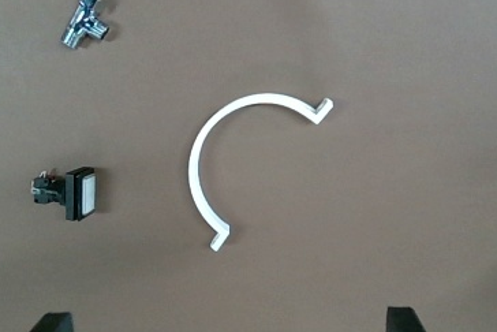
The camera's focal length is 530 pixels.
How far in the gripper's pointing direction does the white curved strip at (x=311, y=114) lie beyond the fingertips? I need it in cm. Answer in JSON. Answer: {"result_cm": 38.1}
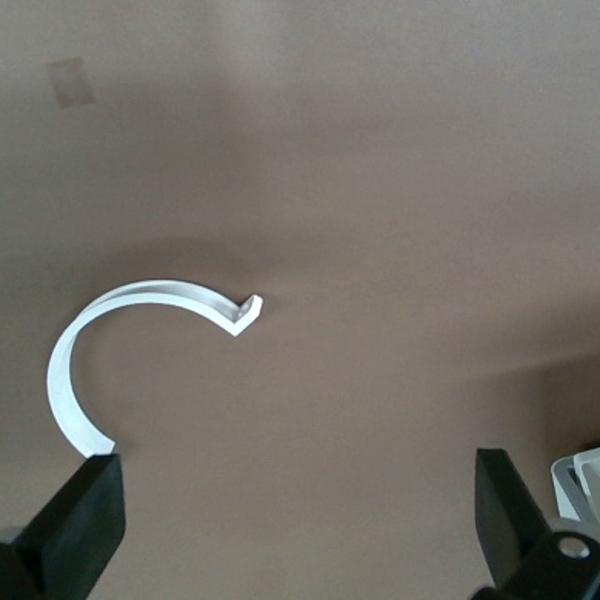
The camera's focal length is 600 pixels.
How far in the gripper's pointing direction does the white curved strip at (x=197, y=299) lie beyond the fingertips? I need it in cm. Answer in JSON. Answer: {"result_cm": 26.1}
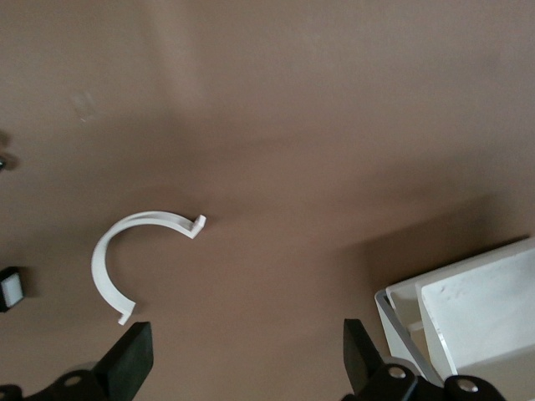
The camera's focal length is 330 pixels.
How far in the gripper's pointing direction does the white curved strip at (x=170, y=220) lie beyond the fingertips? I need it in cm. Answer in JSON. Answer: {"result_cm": 25.3}
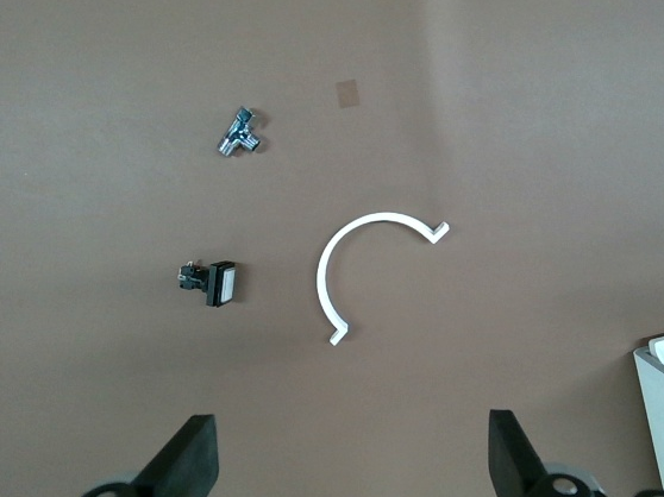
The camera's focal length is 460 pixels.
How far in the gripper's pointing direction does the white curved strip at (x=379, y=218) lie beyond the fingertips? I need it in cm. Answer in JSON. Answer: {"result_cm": 38.9}
